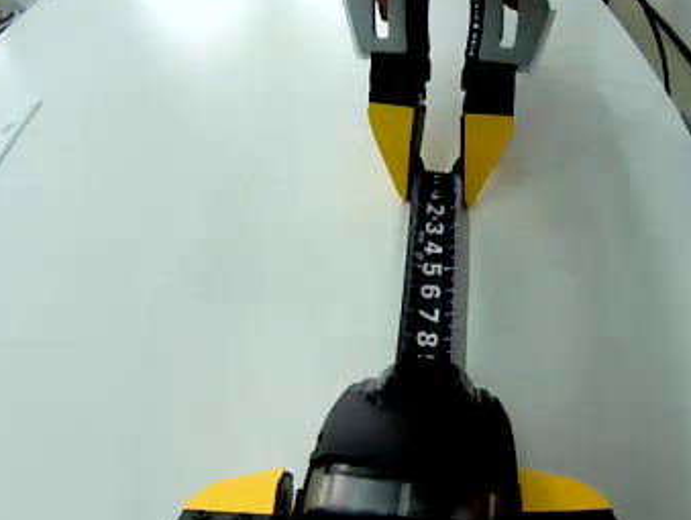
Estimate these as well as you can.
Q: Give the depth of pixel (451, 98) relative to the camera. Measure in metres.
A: Approximately 0.243 metres.
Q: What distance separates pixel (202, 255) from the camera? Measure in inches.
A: Approximately 8.0 inches.
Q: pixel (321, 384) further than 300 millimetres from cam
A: No.
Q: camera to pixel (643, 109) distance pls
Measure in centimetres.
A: Approximately 22.5 centimetres.
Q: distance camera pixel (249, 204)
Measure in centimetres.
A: Approximately 21.6 centimetres.
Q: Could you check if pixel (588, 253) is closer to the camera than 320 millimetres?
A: Yes.
